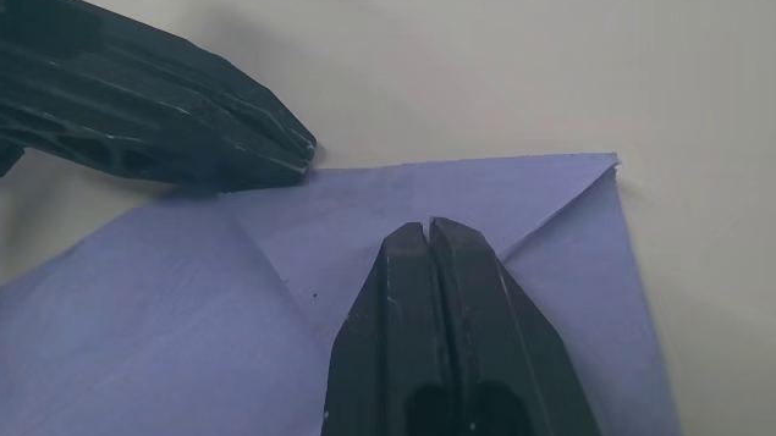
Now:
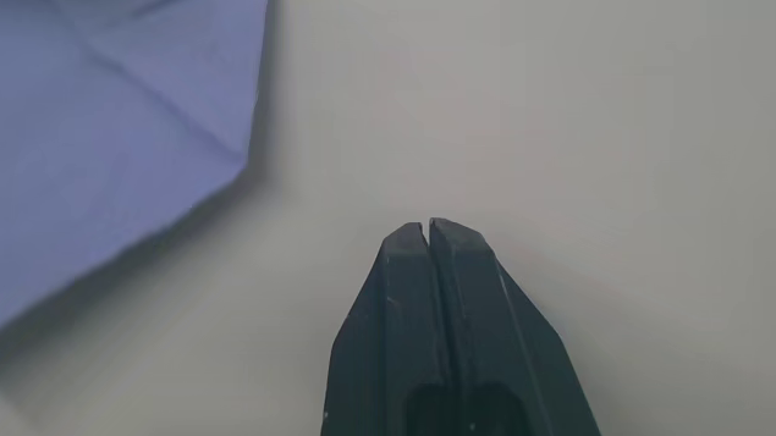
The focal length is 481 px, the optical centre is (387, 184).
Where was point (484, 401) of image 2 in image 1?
on the gripper
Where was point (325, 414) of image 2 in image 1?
on the gripper
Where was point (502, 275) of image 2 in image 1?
on the gripper
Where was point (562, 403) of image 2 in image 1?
on the gripper
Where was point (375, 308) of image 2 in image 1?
on the gripper
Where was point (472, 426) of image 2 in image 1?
on the gripper
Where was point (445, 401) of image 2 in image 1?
on the gripper
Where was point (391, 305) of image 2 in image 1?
on the gripper
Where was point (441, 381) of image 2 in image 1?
on the gripper
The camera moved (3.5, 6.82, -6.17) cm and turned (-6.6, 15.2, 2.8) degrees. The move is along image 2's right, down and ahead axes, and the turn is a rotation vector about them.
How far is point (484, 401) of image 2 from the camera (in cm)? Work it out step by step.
Match in image 1: it moves with the camera, so can't triangulate
Depth: about 5.8 cm
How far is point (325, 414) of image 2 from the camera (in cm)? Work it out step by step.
Match in image 1: it moves with the camera, so can't triangulate
Depth: about 5.8 cm
